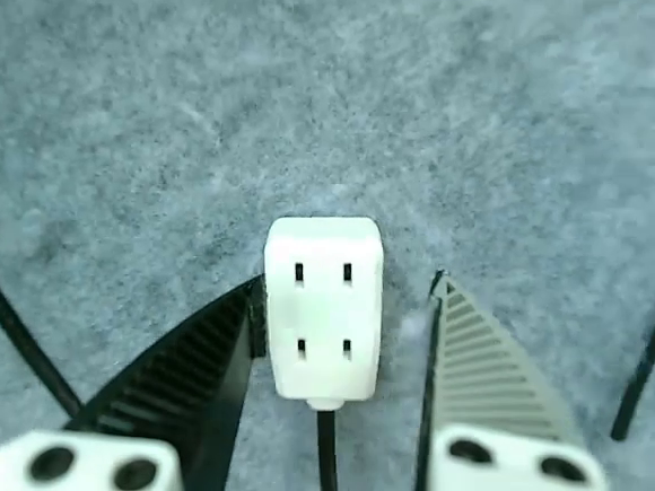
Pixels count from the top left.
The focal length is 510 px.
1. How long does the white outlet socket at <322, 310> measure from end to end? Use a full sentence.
A ruler laid along the white outlet socket at <322, 310> would read about 5.6 centimeters.
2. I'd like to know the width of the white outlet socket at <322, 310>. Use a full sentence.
Measured across, the white outlet socket at <322, 310> comes to 2.9 centimeters.
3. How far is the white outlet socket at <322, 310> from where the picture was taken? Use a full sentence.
In camera coordinates, the white outlet socket at <322, 310> has a depth of 13.1 centimeters.
